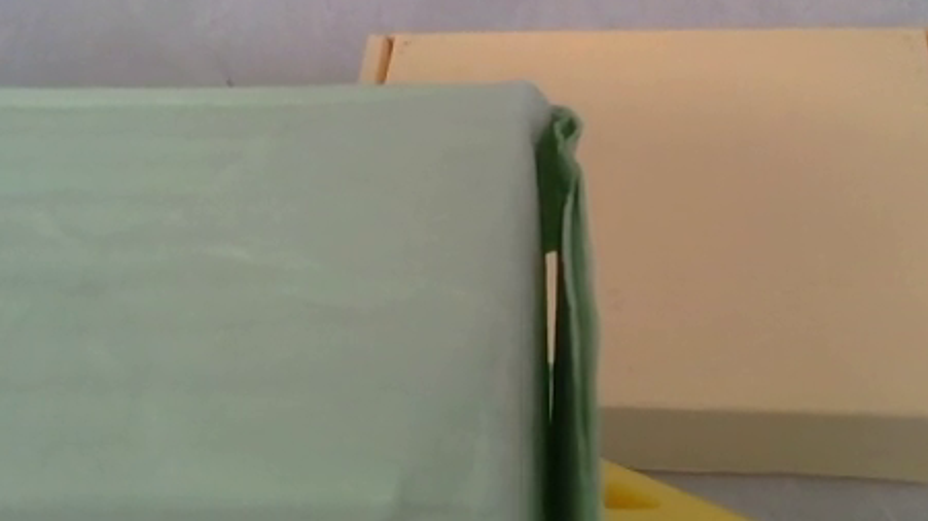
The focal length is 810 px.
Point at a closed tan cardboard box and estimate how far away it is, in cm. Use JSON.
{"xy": [766, 260], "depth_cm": 17.4}
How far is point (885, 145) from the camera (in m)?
0.186
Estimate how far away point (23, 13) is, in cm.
30.7
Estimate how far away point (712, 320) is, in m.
0.168
